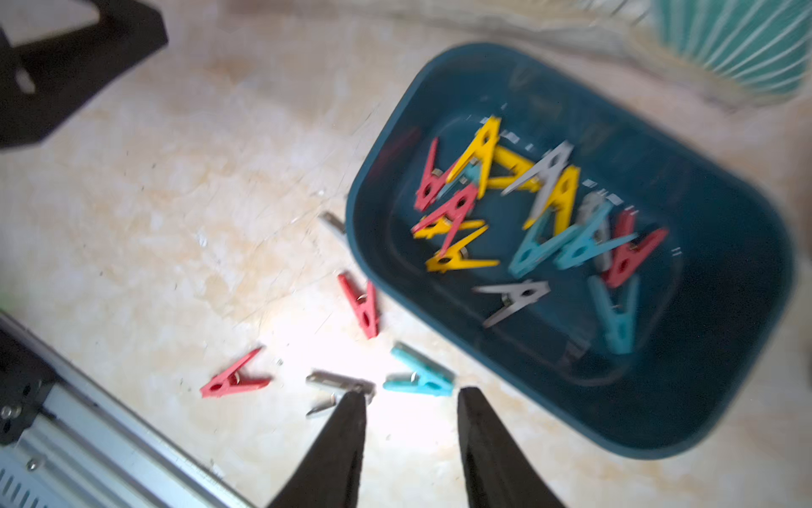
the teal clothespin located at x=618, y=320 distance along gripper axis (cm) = 10.8
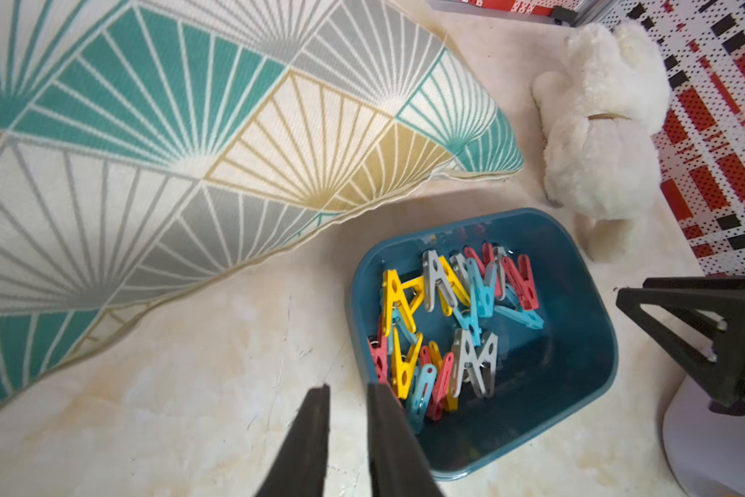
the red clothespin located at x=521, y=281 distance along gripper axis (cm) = 20.7
